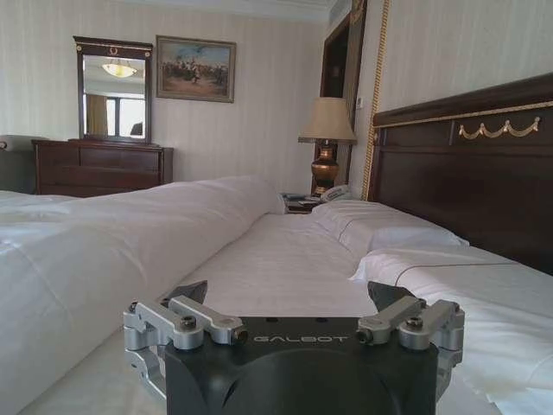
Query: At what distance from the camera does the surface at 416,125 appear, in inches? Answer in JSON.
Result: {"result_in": 63.9}
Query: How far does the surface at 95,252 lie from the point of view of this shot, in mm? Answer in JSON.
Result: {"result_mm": 635}
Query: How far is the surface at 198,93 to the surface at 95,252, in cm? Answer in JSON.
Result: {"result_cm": 324.9}
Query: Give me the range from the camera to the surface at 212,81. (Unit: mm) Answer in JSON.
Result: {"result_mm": 3563}
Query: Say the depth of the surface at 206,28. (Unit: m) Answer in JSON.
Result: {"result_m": 3.467}
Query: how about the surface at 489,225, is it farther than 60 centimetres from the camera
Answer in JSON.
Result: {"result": true}
